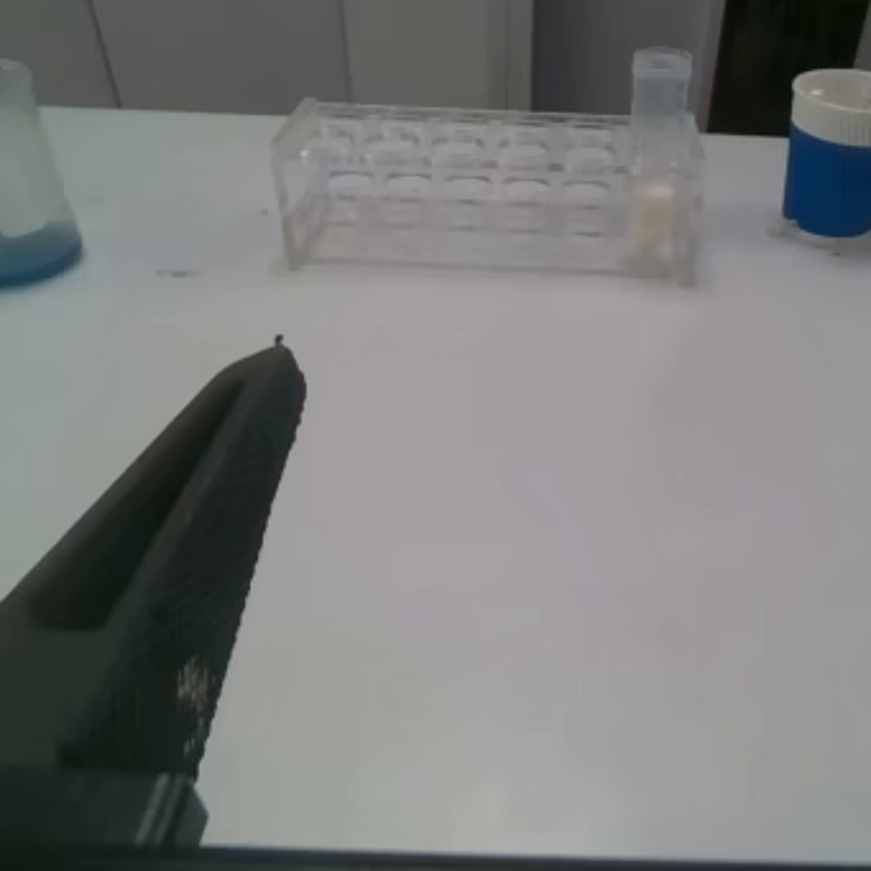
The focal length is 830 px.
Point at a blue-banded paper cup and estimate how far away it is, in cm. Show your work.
Position in the image: (846, 144)
Edge pixels: (848, 235), (861, 72)
Apparent size = sqrt((861 - 848)^2 + (235 - 72)^2) = 164 px
Physical size: about 10.1 cm
Depth = focal length * physical size / apparent size = 830 * 10.1 / 164 = 51.1 cm
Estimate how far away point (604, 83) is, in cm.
128.1
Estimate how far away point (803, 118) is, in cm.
48.5
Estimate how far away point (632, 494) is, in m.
0.349
